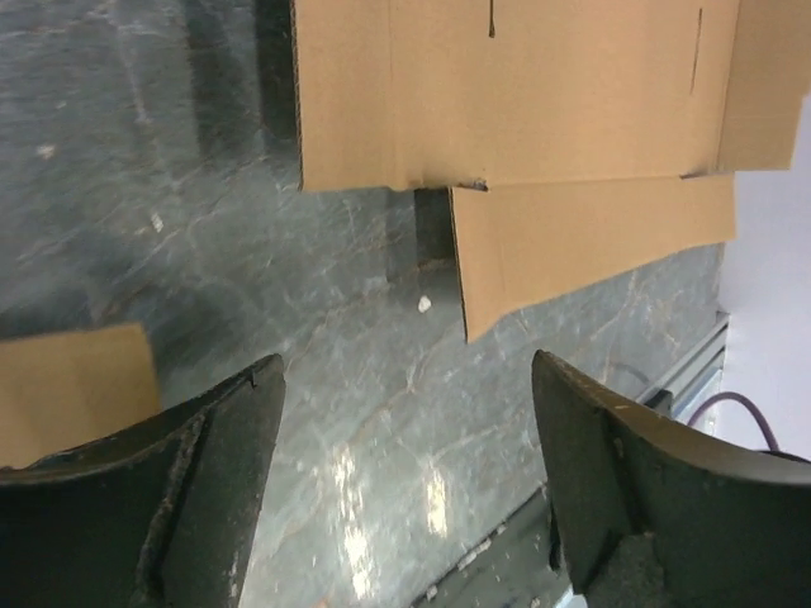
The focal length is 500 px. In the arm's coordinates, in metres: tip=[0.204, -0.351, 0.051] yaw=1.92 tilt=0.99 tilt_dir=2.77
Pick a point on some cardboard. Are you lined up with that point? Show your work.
Cardboard: pixel (77, 386)
Going straight down, the gripper lands at: (325, 345)
Gap right in the picture ≈ -0.076 m
Gap up in the picture ≈ 0.007 m, ignoring height (the point only appears below the landing spot because of the viewpoint)
Picture right, in the arm's axes = (cos(yaw), sin(yaw)) = (cos(1.92), sin(1.92)) = (-0.342, 0.940)
Picture up, in the arm's axes = (-sin(yaw), cos(yaw)) = (-0.940, -0.342)
Move = gap right × picture right + gap up × picture up = -0.076 × (-0.342, 0.940) + 0.007 × (-0.940, -0.342) = (0.019, -0.074) m
Target = tip + move = (0.204, -0.351) + (0.019, -0.074) = (0.223, -0.425) m
Length of the move = √(0.019² + (-0.074)²) = 0.076 m
Lined up (within 0.02 m)? 0.076 ≥ 0.02, so no
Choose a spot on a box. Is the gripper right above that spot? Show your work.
Box: pixel (603, 119)
Going straight down, the gripper lands at: (325, 345)
Gap right in the picture ≈ 0.196 m
Gap up in the picture ≈ 0.099 m
Picture right, in the arm's axes = (cos(yaw), sin(yaw)) = (cos(1.92), sin(1.92)) = (-0.342, 0.940)
Picture up, in the arm's axes = (-sin(yaw), cos(yaw)) = (-0.940, -0.342)
Move = gap right × picture right + gap up × picture up = 0.196 × (-0.342, 0.940) + 0.099 × (-0.940, -0.342) = (-0.160, 0.150) m
Target = tip + move = (0.204, -0.351) + (-0.160, 0.150) = (0.044, -0.201) m
Length of the move = √((-0.160)² + 0.150²) = 0.219 m
Lined up (within 0.02 m)? 0.219 ≥ 0.02, so no
